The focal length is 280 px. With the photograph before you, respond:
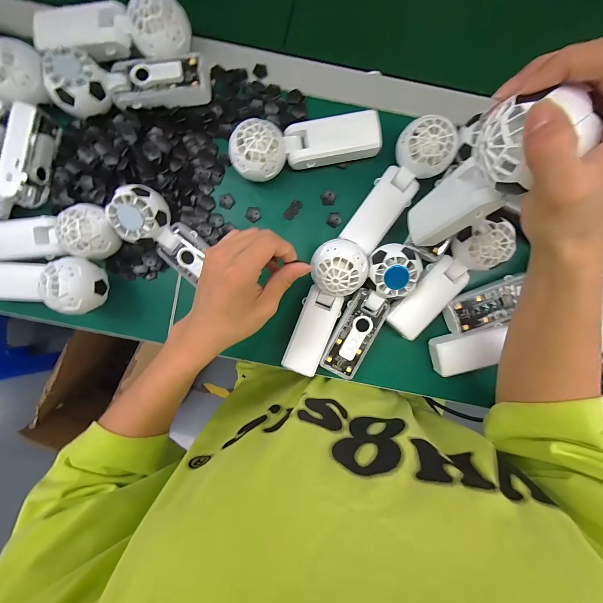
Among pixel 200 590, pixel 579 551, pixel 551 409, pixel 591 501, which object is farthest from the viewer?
pixel 551 409

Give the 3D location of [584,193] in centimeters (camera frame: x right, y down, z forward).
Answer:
(15.7, -6.0, 15.7)

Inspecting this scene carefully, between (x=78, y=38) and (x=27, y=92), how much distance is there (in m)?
0.08

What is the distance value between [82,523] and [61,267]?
242mm

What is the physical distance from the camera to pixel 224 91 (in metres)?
0.35

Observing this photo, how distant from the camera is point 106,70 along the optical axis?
0.32 m

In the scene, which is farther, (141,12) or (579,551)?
(141,12)

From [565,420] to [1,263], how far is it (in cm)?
64.9

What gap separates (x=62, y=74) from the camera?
0.29 meters

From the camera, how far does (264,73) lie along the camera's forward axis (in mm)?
355

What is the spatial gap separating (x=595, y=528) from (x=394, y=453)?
0.14 m

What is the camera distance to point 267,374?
47.7 cm

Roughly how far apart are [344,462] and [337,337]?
5.95 inches

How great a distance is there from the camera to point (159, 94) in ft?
1.08

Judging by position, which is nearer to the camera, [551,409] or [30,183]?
[551,409]

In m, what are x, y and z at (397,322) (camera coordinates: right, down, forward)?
(0.116, 0.025, 0.345)

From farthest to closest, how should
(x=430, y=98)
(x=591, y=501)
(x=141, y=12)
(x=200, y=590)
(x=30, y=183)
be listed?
(x=430, y=98), (x=30, y=183), (x=141, y=12), (x=591, y=501), (x=200, y=590)

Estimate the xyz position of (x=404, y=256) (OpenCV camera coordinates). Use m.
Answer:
(0.112, -0.049, 0.310)

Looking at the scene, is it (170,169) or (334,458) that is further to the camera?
(170,169)

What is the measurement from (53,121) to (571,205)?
515 millimetres

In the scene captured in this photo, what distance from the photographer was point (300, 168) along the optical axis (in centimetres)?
34.3

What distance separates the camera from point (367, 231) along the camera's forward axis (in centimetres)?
33.9

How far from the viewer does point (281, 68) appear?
0.35 m
